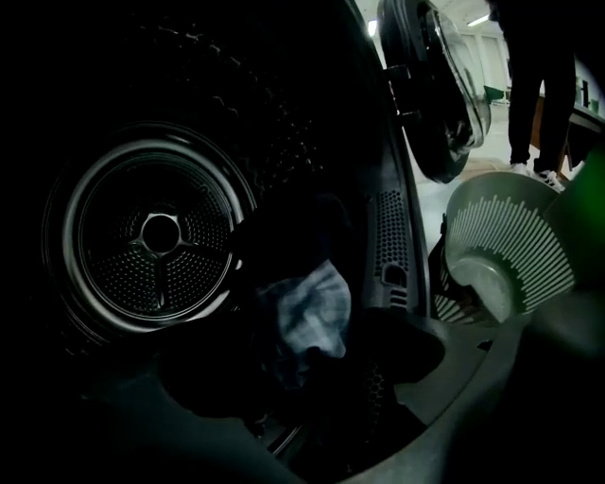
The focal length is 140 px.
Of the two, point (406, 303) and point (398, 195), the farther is point (398, 195).
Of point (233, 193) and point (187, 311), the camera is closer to point (187, 311).
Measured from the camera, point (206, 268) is 351 mm away.
